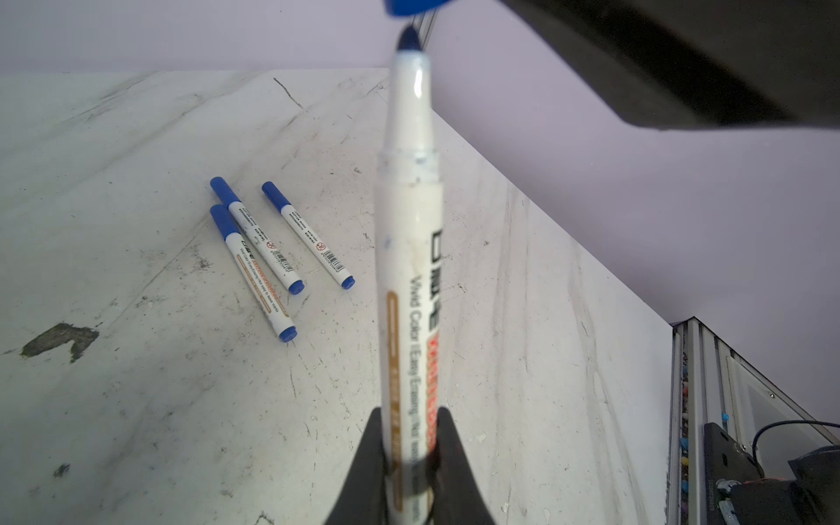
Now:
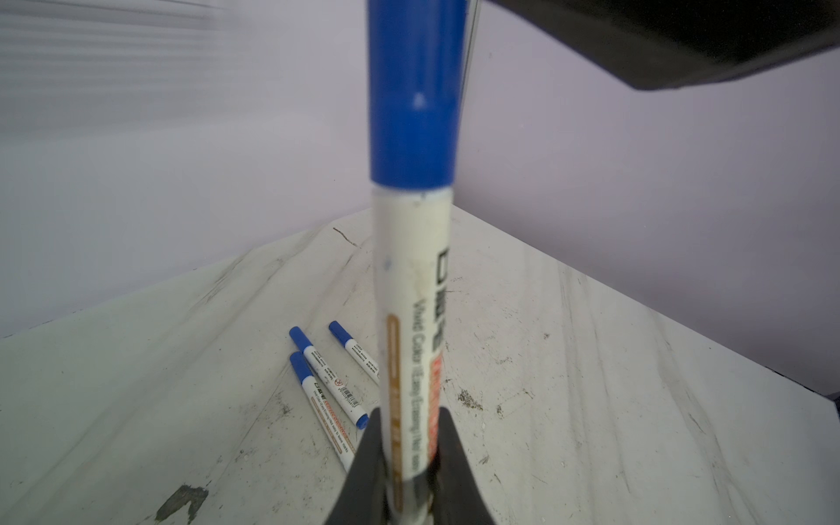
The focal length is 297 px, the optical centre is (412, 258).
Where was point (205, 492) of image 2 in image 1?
[94, 333]
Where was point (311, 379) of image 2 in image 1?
[237, 237]
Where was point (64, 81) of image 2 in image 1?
out of view
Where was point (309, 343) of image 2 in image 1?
[236, 198]
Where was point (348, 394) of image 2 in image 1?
[282, 258]
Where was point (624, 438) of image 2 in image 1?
[531, 332]
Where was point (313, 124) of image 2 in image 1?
out of view
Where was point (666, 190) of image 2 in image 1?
[622, 130]
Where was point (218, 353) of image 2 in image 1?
[109, 186]
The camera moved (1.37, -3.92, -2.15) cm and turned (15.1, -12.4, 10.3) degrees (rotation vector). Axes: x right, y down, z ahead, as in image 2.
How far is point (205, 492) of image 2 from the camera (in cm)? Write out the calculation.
In image 1: (94, 333)
Lens distortion: small, but non-square pixels can throw off triangulation
Estimated depth ≈ 23.4 cm
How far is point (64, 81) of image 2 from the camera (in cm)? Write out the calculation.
In image 1: out of view, so can't triangulate
Estimated depth ≈ 27.5 cm
